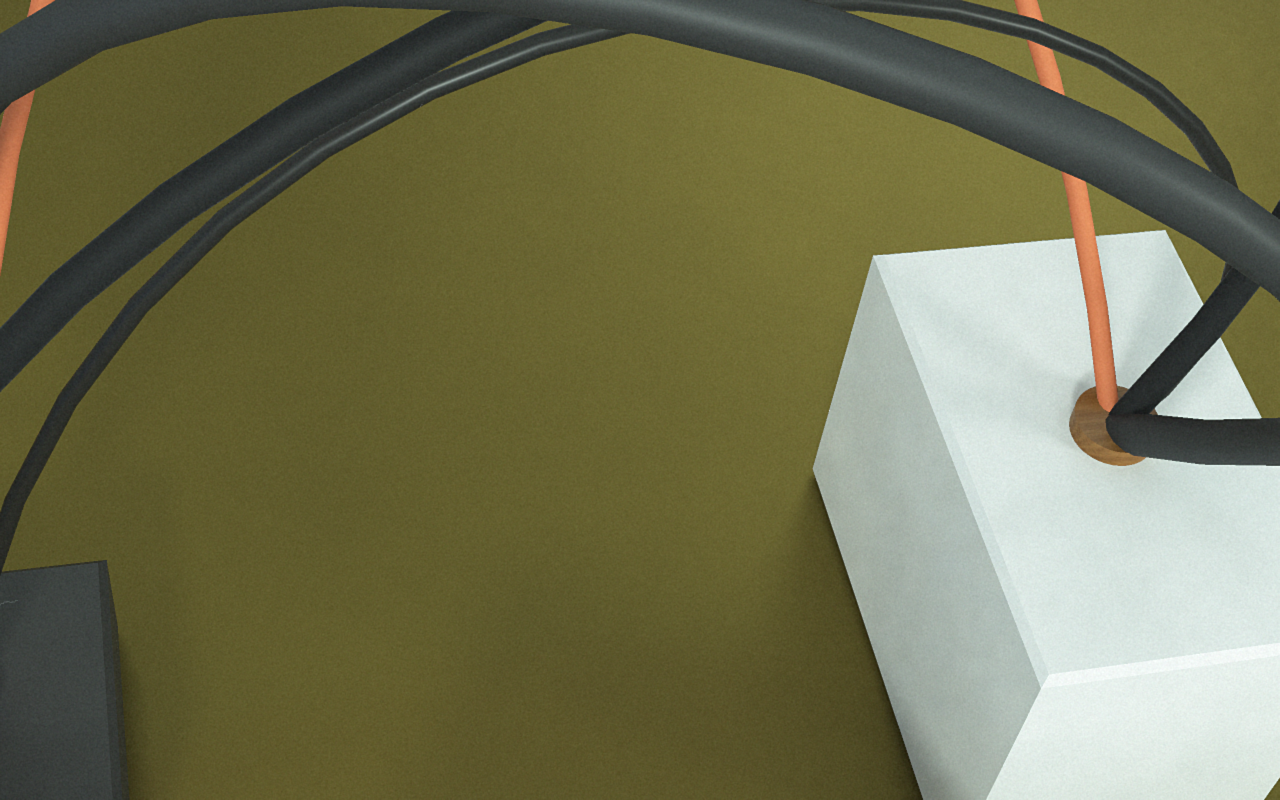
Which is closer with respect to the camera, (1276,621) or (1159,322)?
(1276,621)

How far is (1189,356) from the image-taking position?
0.457 m

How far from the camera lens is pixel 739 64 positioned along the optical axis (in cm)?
68.9

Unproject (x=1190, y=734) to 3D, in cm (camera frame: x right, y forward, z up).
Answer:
(12.7, 46.7, -7.7)

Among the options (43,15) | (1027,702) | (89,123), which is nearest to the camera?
(43,15)

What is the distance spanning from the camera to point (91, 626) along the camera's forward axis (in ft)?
1.587

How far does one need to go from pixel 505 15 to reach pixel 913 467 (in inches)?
8.84

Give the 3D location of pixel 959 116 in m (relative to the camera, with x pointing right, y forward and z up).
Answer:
(0.045, 0.282, 0.040)

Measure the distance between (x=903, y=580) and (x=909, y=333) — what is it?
65 mm

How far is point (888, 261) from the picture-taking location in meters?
0.507

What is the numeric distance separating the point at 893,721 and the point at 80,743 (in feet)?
0.675

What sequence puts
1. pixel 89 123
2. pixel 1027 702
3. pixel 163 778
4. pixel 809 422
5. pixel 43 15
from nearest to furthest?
1. pixel 43 15
2. pixel 1027 702
3. pixel 163 778
4. pixel 809 422
5. pixel 89 123

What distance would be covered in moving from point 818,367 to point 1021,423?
5.28 inches

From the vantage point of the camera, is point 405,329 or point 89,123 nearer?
point 405,329

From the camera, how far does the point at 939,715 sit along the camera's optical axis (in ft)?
1.628

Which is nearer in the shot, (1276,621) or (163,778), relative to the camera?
(1276,621)

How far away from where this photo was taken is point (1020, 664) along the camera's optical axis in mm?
443

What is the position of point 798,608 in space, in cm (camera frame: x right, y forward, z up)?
(4.3, 55.0, -5.7)

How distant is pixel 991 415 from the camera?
0.478 metres

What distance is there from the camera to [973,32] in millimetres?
713

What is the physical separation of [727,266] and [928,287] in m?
0.134

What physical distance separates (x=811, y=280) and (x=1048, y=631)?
210 millimetres

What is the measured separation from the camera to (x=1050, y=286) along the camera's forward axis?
50.7cm
